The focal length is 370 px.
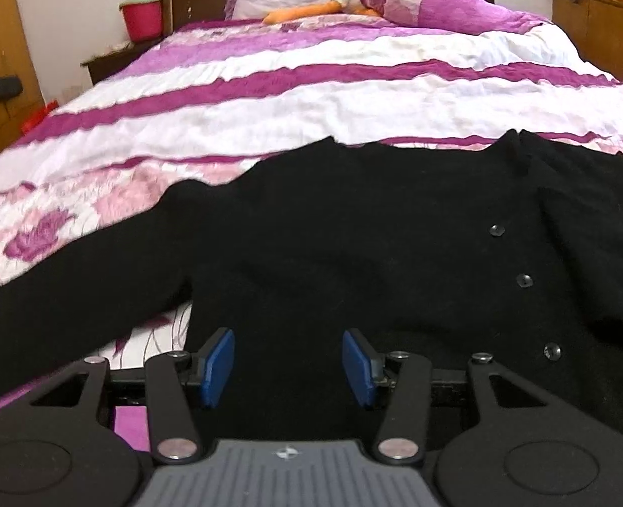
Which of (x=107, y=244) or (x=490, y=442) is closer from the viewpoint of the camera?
(x=490, y=442)

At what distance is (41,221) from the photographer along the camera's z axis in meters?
0.333

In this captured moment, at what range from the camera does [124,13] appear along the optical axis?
5.057 ft

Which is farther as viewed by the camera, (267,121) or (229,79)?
(229,79)

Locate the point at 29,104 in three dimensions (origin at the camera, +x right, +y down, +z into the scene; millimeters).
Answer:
(-1865, -1000, 1818)

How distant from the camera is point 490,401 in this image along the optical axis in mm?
74

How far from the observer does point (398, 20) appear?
3.391 ft

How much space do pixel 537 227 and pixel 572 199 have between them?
0.211 ft

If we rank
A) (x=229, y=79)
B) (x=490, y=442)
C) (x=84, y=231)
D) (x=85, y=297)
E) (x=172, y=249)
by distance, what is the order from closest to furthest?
(x=490, y=442), (x=85, y=297), (x=172, y=249), (x=84, y=231), (x=229, y=79)

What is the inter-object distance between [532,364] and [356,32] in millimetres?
1018

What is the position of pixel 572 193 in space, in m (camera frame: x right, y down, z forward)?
(0.244, -0.054, 0.283)

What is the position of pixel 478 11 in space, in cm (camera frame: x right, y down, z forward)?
(50.2, -70.3, 85.2)

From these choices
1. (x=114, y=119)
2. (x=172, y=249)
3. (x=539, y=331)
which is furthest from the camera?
(x=114, y=119)

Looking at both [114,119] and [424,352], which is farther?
[114,119]

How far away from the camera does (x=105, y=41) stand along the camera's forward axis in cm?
181.4

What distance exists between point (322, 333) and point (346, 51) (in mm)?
700

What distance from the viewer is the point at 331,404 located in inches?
6.92

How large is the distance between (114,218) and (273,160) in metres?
0.163

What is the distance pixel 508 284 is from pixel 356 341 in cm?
14.6

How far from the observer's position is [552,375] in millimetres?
168

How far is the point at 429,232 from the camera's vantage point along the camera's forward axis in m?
0.262

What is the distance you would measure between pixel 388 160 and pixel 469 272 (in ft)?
0.516

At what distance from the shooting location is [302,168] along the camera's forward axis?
0.342 metres
